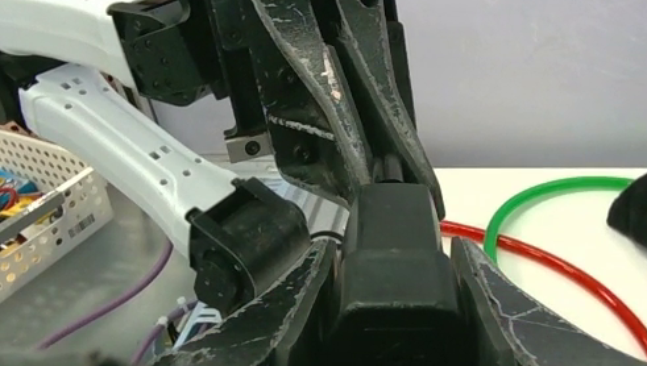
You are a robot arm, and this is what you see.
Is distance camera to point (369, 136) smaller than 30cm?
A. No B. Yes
B.

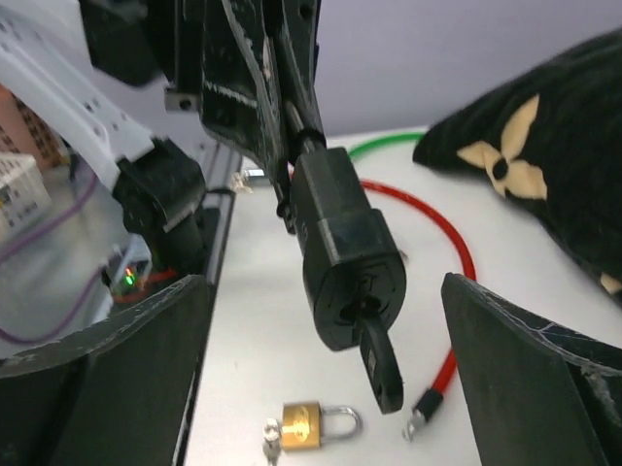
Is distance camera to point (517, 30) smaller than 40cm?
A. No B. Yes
A.

